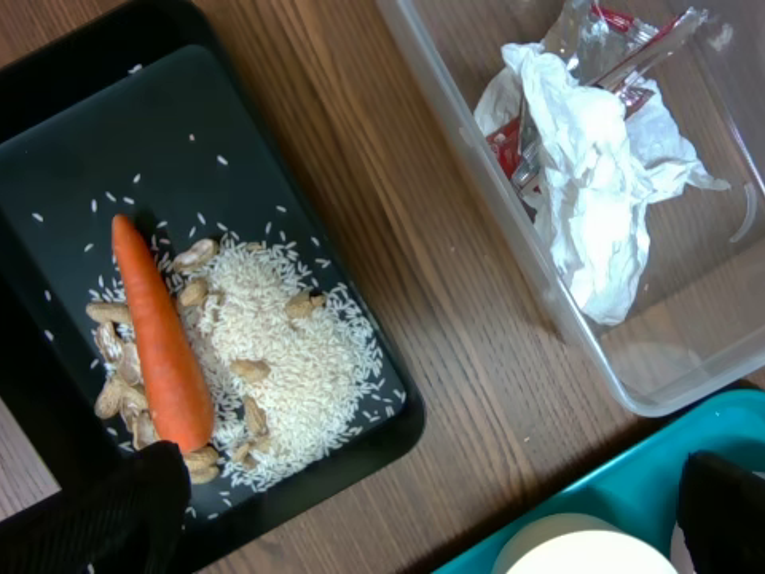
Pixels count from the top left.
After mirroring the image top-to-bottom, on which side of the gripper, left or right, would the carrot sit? left
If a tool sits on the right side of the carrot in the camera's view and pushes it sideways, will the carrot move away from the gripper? yes
